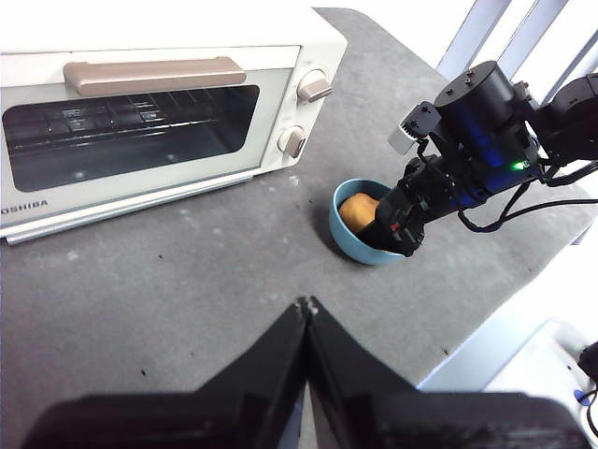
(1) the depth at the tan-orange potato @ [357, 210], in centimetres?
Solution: 51 cm
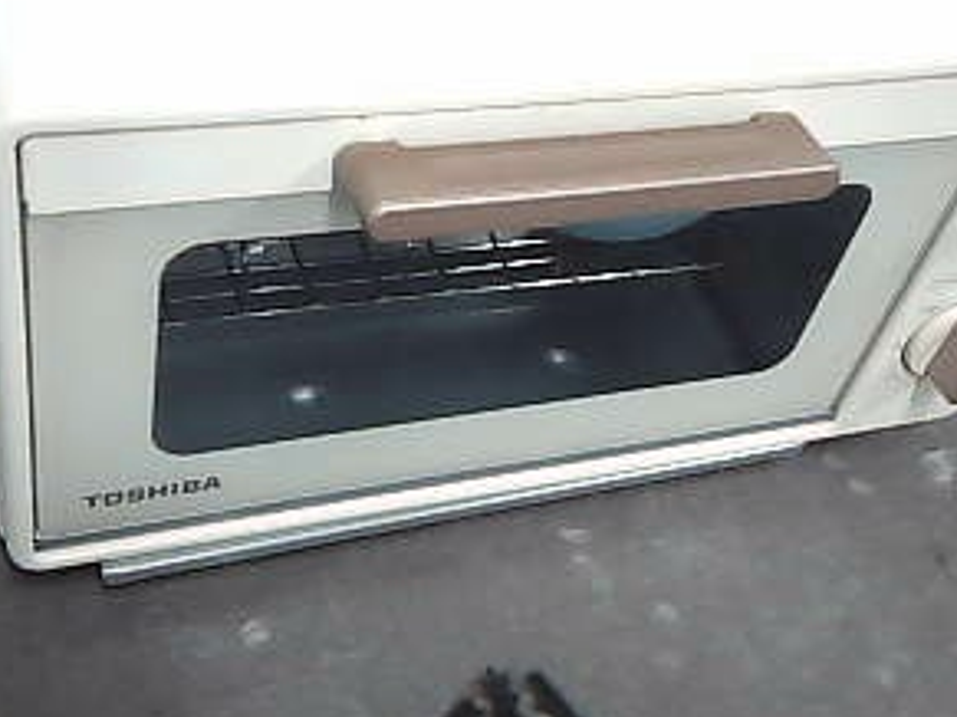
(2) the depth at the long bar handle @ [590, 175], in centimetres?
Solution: 38 cm
